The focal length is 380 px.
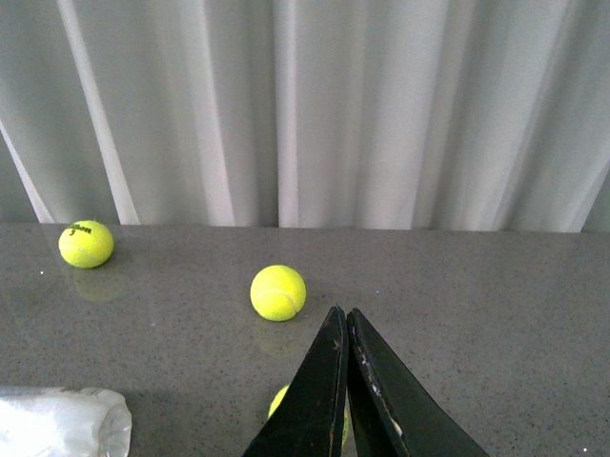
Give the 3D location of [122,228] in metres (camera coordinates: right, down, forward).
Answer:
(-0.317, -0.009, 0.656)

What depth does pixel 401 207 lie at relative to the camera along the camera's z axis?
0.645m

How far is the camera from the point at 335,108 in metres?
0.570

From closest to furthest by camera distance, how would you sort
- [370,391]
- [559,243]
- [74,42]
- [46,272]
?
[370,391] < [74,42] < [46,272] < [559,243]

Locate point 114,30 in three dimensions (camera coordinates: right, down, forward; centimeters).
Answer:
(-25.0, -26.5, 49.3)

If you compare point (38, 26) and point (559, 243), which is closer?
point (38, 26)

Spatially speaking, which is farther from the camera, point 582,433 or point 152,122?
point 152,122

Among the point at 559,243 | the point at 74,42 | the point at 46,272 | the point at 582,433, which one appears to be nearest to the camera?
the point at 582,433

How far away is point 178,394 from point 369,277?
11.56 inches

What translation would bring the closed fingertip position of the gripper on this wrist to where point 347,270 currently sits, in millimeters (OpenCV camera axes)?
(54, 33, 460)

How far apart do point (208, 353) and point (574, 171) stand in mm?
630

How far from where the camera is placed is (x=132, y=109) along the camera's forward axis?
0.554 m

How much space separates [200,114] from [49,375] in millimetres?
382

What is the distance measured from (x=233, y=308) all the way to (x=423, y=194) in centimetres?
37.9

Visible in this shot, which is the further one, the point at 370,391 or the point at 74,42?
the point at 74,42

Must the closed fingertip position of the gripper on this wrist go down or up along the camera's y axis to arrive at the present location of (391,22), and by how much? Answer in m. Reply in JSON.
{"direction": "up", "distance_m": 0.303}

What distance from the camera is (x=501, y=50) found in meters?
0.524

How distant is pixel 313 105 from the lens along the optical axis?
552 mm

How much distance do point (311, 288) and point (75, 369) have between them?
0.959 feet

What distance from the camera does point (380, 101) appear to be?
562 mm

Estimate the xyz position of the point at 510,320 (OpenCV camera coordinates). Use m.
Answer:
(0.260, 0.111, 0.479)

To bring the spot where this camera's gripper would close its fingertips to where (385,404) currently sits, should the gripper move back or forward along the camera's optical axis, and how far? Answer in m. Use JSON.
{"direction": "back", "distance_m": 0.034}

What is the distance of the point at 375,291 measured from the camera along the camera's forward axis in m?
0.521

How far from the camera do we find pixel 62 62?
1.767ft

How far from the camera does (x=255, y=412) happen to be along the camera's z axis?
36.5cm

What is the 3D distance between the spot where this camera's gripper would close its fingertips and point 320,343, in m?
0.018

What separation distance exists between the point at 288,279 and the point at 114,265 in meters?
0.291
